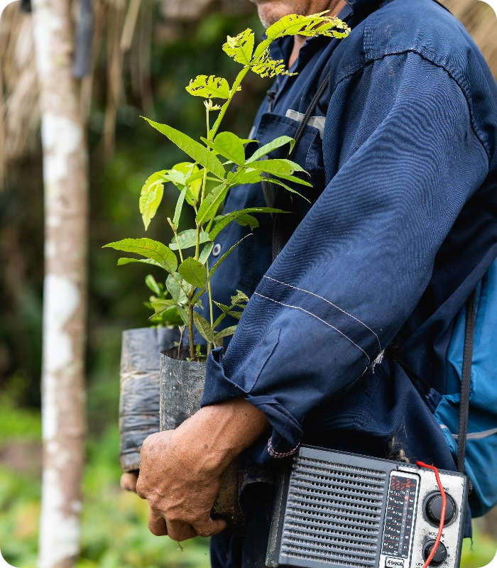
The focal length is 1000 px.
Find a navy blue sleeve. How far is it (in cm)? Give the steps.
Location: (356, 243)
Endpoints: (268, 450), (444, 69)
Size in the image = sqrt((444 - 268)**2 + (450 - 69)**2) = 420 px
True size ~ 49.0 cm
Depth = focal length * true size / size in the image = 1000 * 49.0 / 420 = 116.7 cm
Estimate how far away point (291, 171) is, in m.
1.24
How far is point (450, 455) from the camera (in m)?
1.24
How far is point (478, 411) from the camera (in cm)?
126.9
